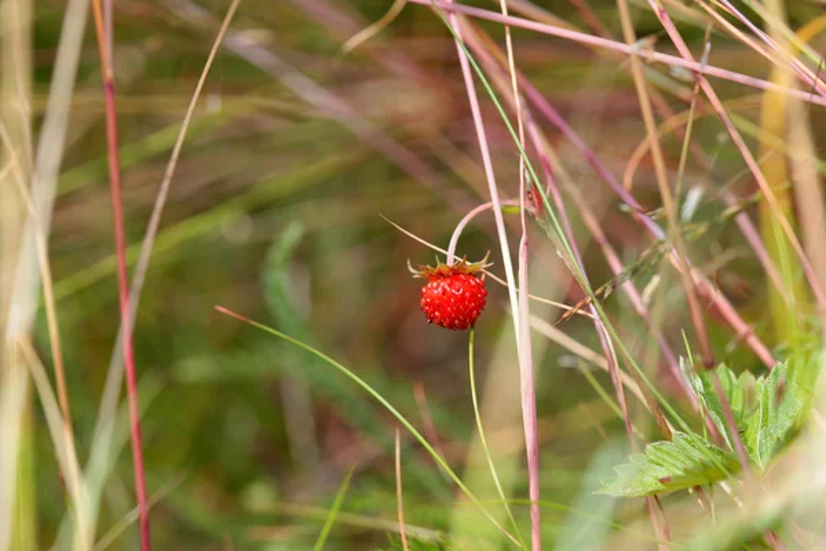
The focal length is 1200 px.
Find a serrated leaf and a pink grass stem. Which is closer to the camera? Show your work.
Serrated leaf: pixel (672, 467), depth ≈ 21.0 cm
Pink grass stem: pixel (649, 222), depth ≈ 26.0 cm
Depths: 21.0 < 26.0
Closer: serrated leaf
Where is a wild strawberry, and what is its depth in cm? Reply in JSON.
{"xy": [453, 294], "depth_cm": 21.7}
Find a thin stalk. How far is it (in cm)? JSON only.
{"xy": [383, 402], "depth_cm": 21.7}
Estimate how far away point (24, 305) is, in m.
0.277
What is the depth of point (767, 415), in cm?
21.5
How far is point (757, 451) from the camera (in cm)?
21.2
